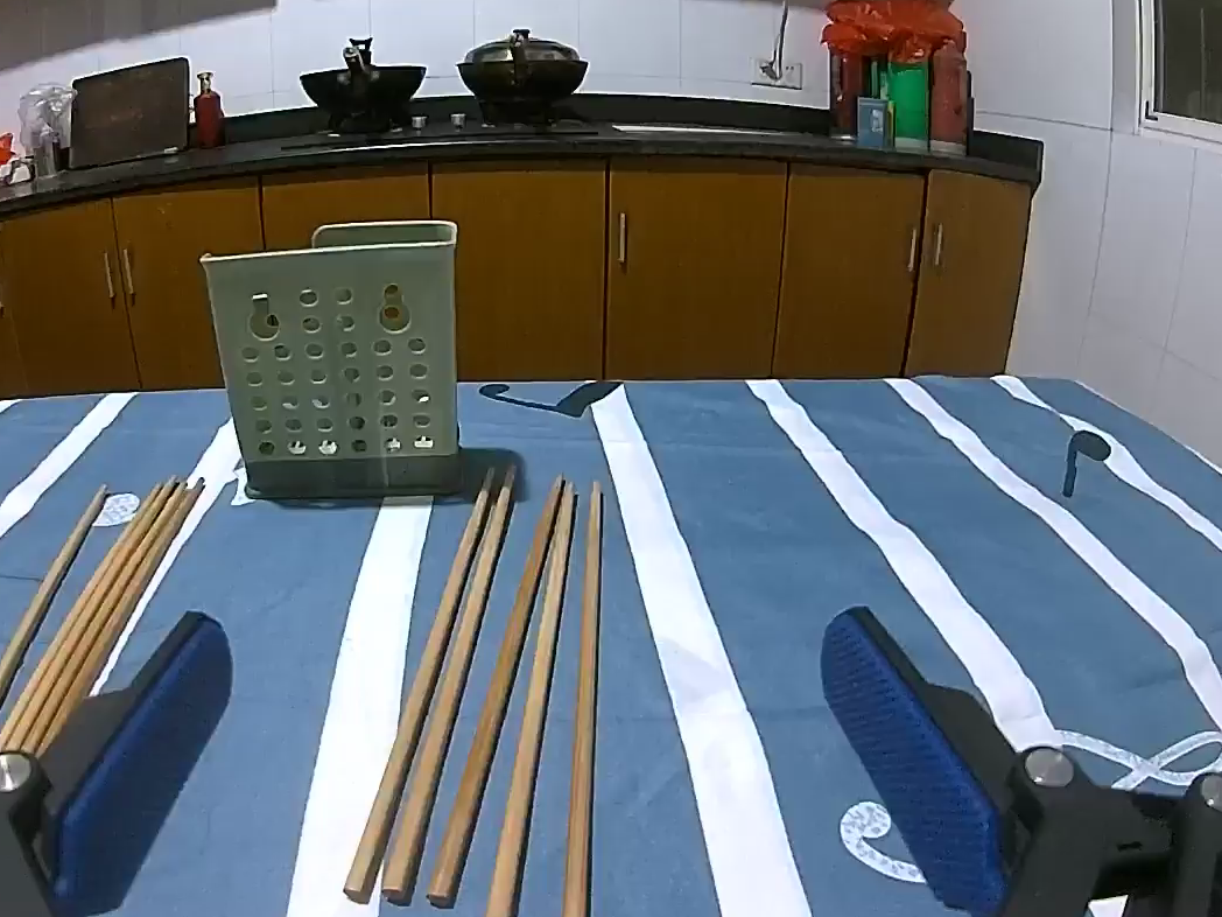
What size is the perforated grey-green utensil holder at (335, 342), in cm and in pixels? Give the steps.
Actual size: about 15.7 cm
Edges: (327, 226), (339, 496)
Apparent size = sqrt((339 - 327)^2 + (496 - 226)^2) = 270 px
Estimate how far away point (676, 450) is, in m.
0.460
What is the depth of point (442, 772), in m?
0.230
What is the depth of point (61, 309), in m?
1.515
